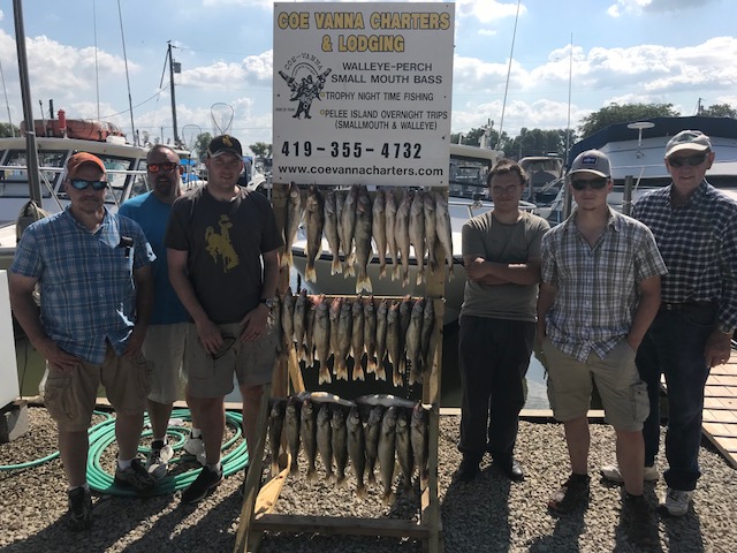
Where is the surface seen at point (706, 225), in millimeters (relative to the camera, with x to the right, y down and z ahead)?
(1941, -294, 3174)

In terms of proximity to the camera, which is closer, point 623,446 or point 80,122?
point 623,446

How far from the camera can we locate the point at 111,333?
10.4 ft

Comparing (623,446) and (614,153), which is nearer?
(623,446)

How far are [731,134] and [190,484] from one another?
15.2 metres

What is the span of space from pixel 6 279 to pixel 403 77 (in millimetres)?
3306

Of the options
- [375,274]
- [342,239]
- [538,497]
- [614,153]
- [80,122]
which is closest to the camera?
[342,239]

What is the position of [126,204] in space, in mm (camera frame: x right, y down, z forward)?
(-1658, -492, 3781)

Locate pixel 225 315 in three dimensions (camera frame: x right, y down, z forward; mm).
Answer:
(-845, 227, 3258)

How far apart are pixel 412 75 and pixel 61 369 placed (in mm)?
2541

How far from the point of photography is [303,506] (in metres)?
3.53

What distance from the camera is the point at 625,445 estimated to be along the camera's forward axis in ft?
10.4

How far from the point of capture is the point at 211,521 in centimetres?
334

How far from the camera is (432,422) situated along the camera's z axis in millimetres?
3070

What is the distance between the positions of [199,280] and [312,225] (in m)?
0.75

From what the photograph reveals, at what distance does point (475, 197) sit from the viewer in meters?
8.92

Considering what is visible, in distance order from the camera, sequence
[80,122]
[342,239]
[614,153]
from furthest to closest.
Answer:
[614,153] > [80,122] > [342,239]

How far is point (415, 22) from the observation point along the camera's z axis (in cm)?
302

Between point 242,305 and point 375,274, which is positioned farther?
point 375,274

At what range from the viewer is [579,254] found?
120 inches

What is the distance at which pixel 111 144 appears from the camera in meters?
10.0

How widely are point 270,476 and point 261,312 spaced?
45.5 inches

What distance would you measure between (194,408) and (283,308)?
1.04 meters
